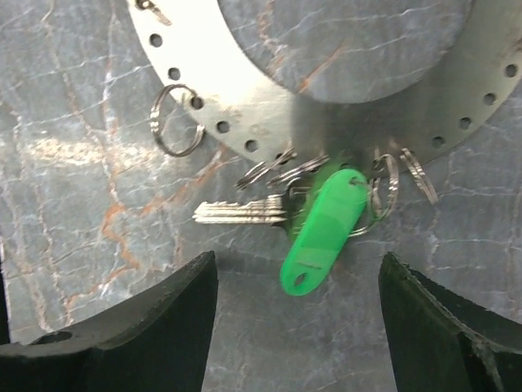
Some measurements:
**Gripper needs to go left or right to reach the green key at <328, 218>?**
Right, as far as I can tell.

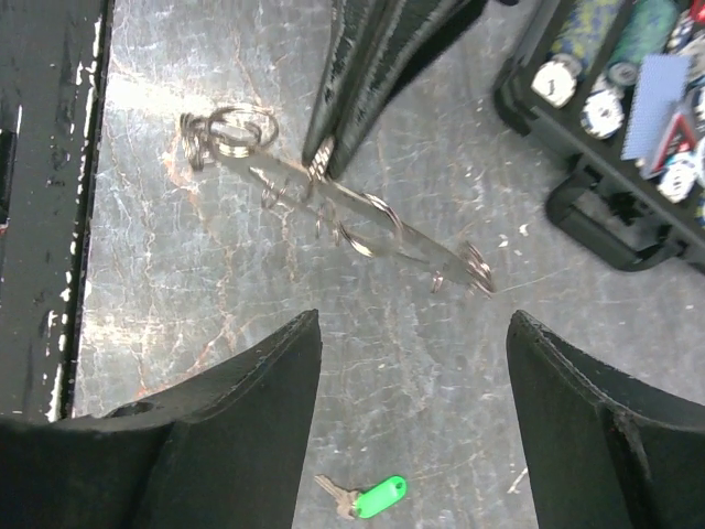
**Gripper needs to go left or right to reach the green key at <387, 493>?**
Left, as far as I can tell.

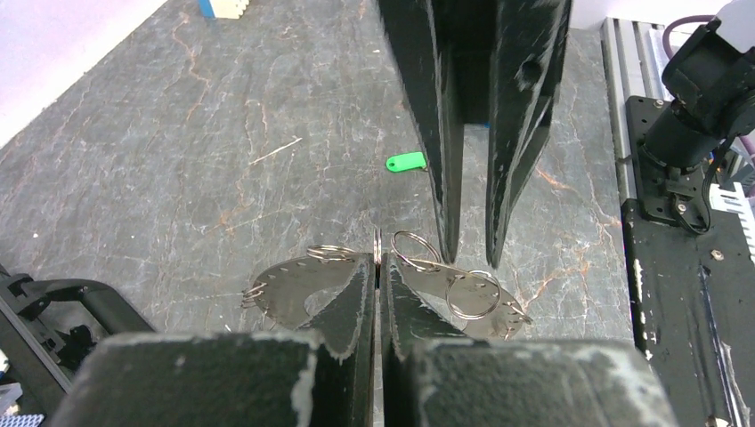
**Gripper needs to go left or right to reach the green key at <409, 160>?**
Right, as far as I can tell.

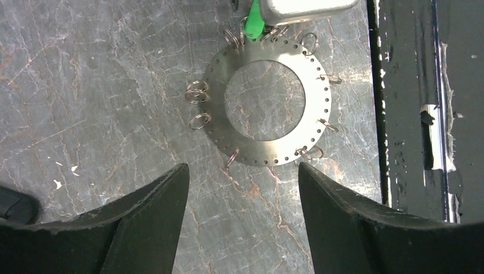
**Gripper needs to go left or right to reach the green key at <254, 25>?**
Right, as far as I can tell.

